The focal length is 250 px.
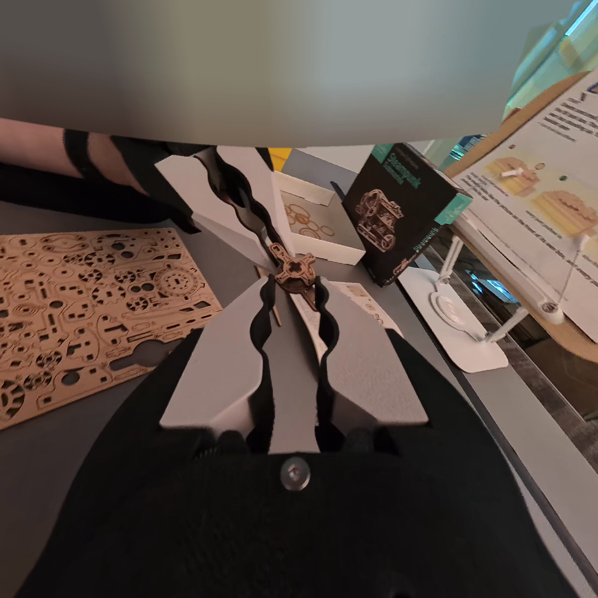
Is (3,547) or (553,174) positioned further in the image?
(553,174)

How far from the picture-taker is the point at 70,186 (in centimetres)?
25.2

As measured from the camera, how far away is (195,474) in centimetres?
5.0

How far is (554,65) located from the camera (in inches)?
118.04

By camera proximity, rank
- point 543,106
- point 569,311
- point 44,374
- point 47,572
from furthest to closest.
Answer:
point 543,106 → point 569,311 → point 44,374 → point 47,572

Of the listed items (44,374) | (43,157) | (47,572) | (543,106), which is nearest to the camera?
(47,572)

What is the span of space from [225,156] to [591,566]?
0.515 m

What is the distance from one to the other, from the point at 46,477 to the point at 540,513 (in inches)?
17.47

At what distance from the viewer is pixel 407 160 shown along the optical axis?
1.213 ft

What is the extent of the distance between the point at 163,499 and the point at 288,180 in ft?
1.666

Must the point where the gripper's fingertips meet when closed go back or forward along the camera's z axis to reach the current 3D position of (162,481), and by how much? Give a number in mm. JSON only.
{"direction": "back", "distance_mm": 104}

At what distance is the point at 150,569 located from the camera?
3.9cm

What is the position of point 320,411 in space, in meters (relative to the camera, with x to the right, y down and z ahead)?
(0.020, 0.104, 0.233)

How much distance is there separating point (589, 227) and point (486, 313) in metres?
2.574

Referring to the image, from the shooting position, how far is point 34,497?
0.445ft

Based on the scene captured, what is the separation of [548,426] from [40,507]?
57.4 centimetres

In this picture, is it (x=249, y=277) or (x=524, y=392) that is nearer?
(x=249, y=277)

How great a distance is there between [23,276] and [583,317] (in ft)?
1.719

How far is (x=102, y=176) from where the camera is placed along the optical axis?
0.714 ft

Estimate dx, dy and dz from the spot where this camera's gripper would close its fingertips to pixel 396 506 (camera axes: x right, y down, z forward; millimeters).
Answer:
(19, 51, -108)

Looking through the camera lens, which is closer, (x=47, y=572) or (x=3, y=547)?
(x=47, y=572)

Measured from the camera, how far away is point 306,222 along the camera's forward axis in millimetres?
456

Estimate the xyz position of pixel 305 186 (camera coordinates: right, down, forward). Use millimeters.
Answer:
(13, -223, 495)

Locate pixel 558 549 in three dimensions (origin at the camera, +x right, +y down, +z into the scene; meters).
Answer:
(0.261, 0.252, 0.252)

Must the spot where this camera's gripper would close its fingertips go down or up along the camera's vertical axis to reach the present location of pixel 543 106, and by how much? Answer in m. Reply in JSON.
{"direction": "up", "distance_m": 0.252}

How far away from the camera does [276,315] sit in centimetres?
28.5

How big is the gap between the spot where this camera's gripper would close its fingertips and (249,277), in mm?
167
